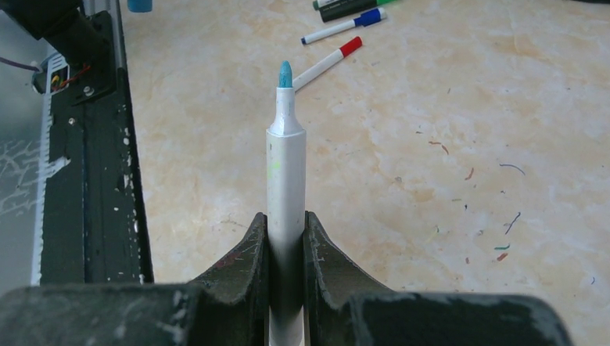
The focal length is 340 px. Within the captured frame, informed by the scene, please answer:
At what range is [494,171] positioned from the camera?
316mm

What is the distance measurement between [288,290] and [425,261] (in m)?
0.21

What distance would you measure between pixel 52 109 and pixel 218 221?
0.34m

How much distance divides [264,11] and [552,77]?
0.37m

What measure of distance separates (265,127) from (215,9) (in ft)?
0.82

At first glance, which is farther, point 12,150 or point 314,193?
point 12,150

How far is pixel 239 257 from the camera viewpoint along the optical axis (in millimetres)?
93

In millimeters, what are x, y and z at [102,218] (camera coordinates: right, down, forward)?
(-232, 52, 380)

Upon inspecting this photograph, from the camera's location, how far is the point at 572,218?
0.935 ft

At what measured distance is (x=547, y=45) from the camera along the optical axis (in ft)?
1.21

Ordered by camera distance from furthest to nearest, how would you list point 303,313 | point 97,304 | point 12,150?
point 12,150 > point 303,313 > point 97,304

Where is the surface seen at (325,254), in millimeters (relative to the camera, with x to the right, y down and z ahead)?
(6, 23, 96)

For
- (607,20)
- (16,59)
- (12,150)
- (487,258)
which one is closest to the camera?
(487,258)

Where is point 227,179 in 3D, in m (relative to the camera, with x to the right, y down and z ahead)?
(-0.085, 0.007, 0.373)

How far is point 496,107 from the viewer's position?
346mm

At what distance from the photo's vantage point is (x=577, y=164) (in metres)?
0.30

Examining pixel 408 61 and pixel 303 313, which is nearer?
pixel 303 313

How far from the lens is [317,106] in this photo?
393 millimetres

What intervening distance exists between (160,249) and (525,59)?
17.25 inches

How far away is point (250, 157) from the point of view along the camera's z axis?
1.246 ft

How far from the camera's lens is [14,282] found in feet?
1.18

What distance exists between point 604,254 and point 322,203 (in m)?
0.23

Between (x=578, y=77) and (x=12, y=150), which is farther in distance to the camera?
(x=12, y=150)
